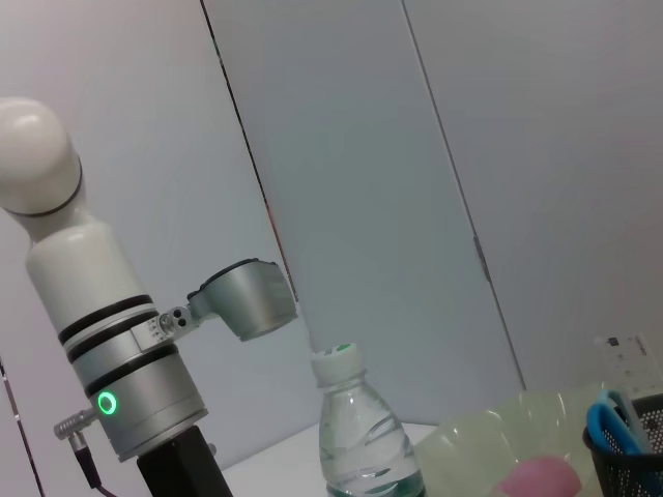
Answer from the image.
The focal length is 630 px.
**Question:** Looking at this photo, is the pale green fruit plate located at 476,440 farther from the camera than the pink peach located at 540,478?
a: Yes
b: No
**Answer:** a

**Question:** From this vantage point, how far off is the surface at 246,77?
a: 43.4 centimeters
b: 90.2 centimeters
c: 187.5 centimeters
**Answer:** b

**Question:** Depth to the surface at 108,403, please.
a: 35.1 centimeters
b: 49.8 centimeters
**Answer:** a

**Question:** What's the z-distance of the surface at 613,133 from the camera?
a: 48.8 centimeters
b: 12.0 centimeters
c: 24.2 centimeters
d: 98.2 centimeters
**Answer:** a

